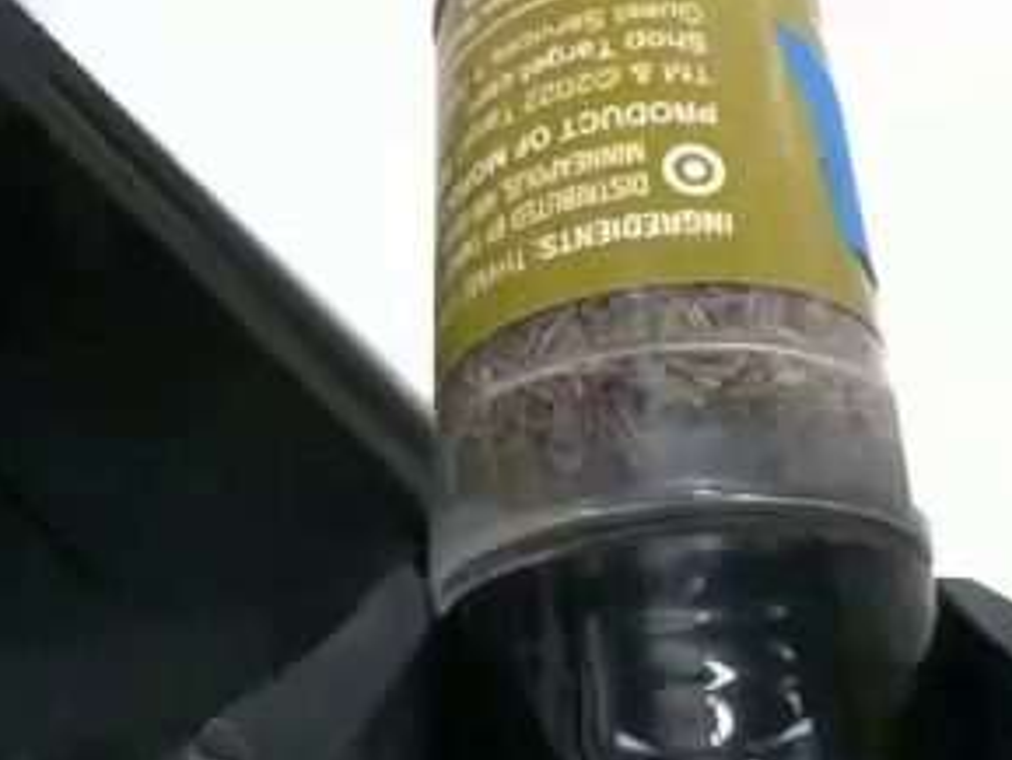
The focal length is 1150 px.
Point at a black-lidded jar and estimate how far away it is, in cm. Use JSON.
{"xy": [684, 590], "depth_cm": 8.5}
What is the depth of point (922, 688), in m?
0.09
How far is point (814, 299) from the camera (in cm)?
9.8
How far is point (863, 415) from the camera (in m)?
0.10
